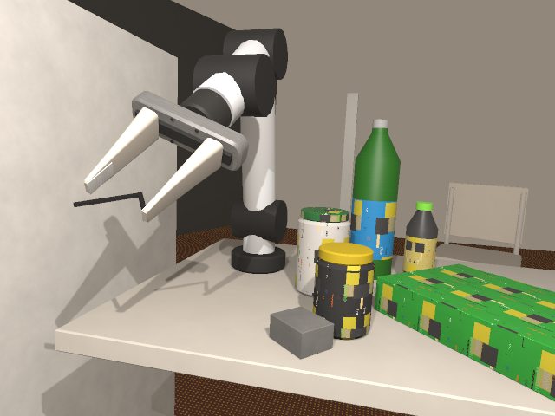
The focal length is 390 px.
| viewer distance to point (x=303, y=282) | 65.7 centimetres. |
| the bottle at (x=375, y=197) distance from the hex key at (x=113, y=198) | 49.6 centimetres. |
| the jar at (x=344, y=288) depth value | 49.5 centimetres. |
